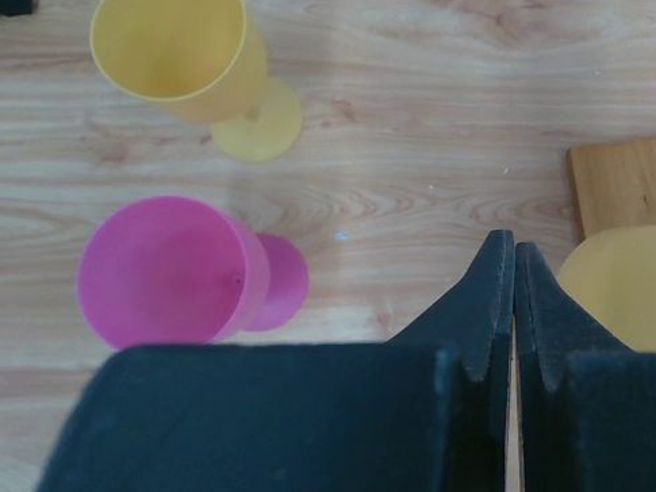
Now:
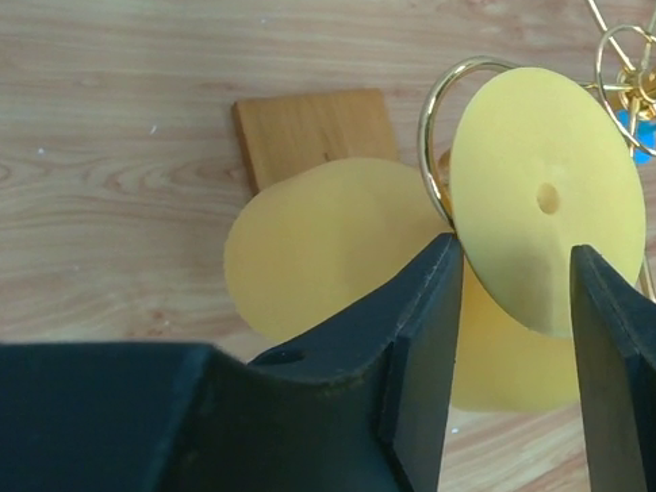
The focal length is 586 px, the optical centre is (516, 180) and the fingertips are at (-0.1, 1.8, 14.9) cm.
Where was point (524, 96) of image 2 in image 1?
out of view
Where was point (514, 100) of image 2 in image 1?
out of view
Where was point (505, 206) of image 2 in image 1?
out of view
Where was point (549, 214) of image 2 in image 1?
out of view
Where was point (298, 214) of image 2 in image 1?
[606, 272]
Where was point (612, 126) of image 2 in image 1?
out of view
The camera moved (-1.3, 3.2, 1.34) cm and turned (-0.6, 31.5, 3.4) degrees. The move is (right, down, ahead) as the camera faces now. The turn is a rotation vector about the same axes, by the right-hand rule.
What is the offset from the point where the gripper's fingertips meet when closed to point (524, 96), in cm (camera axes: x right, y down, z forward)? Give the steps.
Same point in image 1: out of view, so can't triangulate
Estimated depth ~ 16.0 cm
Right of the camera = (x - centre x) * depth / focal length = (524 - 516) * 16.0 / 586 = 0.2 cm
Down from the camera = (y - centre y) * depth / focal length = (96 - 180) * 16.0 / 586 = -2.3 cm
From the fingertips = (right, down, depth) - fingertips = (0.2, -2.3, 16.0) - (-0.1, 1.8, 14.9) = (0.3, -4.1, 1.1) cm
If I closed now, would that point be between the fingertips? no
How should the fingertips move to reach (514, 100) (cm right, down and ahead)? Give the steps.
Same point in image 1: out of view, so can't triangulate
Estimated depth ~ 15.7 cm
Right of the camera = (x - centre x) * depth / focal length = (514 - 516) * 15.7 / 586 = -0.1 cm
Down from the camera = (y - centre y) * depth / focal length = (100 - 180) * 15.7 / 586 = -2.1 cm
From the fingertips = (right, down, depth) - fingertips = (-0.1, -2.1, 15.7) - (-0.1, 1.8, 14.9) = (0.0, -3.9, 0.8) cm
If I closed now, would that point be between the fingertips? no
